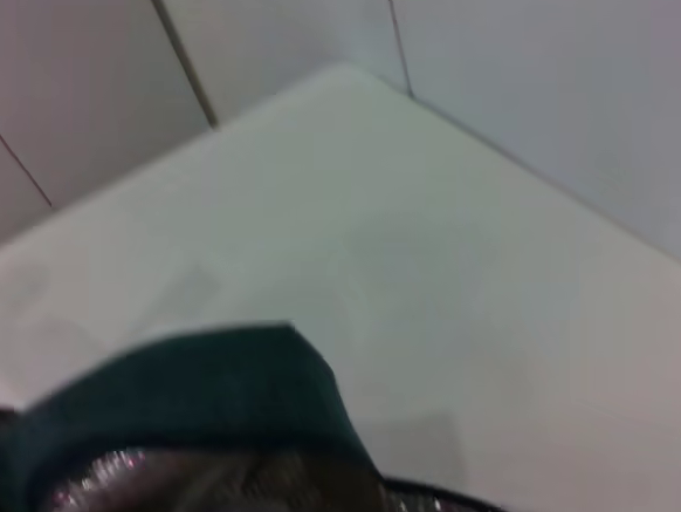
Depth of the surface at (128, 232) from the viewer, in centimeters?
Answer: around 64.8 cm
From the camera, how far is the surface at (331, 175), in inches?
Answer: around 24.4 in
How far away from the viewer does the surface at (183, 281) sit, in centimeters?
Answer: around 57.3 cm
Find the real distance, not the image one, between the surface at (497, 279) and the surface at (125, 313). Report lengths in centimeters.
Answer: around 29.0 cm
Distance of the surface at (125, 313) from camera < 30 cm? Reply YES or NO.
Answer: NO
